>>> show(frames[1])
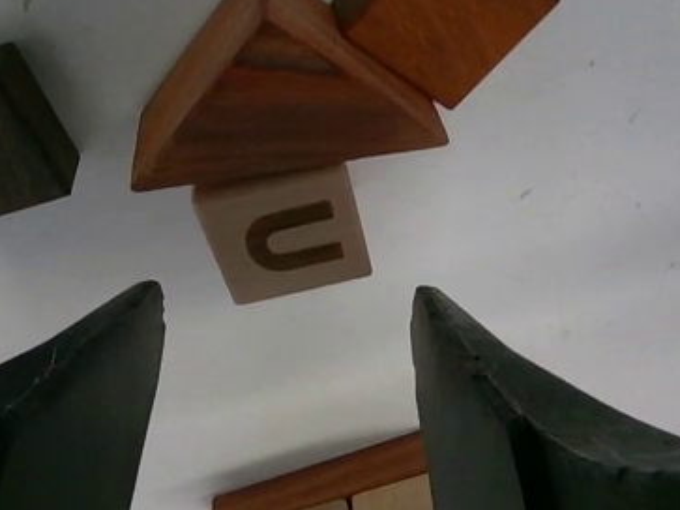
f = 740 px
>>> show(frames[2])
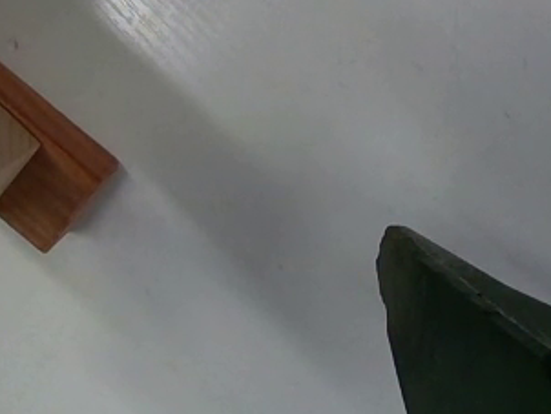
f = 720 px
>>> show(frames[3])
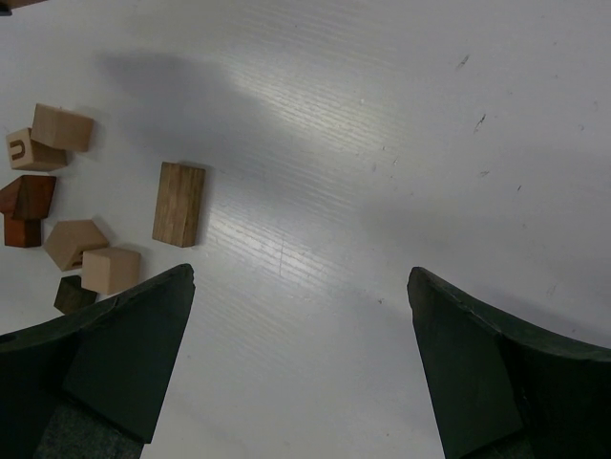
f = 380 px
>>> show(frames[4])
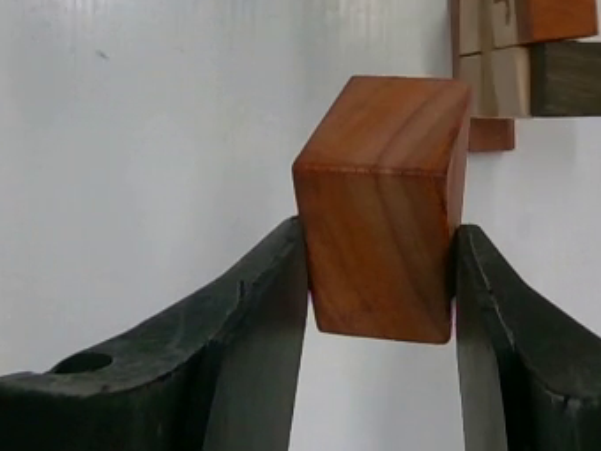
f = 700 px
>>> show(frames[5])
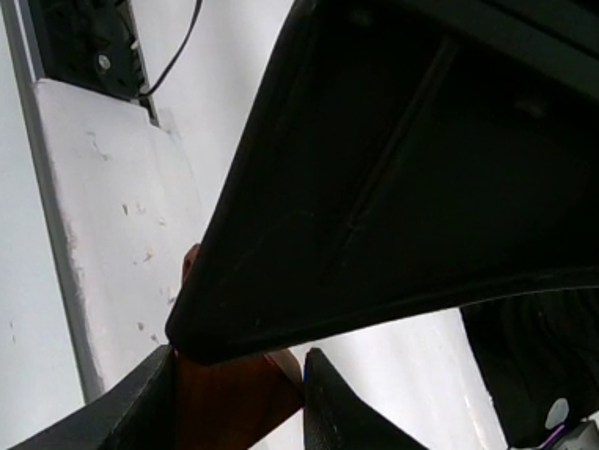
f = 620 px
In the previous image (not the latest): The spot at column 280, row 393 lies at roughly 5 in from the camera.
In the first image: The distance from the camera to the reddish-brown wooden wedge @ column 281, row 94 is 5 in.
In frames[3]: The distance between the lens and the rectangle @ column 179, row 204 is 11 in.
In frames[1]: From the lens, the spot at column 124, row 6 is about 5 in away.
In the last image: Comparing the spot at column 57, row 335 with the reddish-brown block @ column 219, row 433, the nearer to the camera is the reddish-brown block @ column 219, row 433.
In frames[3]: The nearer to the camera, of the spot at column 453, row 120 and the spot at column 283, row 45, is the spot at column 453, row 120.
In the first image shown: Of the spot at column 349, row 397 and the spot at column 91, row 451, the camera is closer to the spot at column 91, row 451.
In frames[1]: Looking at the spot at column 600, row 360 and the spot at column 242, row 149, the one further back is the spot at column 600, row 360.
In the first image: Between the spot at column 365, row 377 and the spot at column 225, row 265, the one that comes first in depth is the spot at column 225, row 265.
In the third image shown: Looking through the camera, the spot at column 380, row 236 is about 9 in away.
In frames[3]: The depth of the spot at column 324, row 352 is 10 in.
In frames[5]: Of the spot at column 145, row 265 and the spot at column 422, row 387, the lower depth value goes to the spot at column 145, row 265.
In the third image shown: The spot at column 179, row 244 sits 11 in from the camera.
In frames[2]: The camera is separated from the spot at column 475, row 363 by 4 in.
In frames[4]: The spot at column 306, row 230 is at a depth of 5 in.
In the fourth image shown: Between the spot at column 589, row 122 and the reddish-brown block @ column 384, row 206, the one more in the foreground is the reddish-brown block @ column 384, row 206.
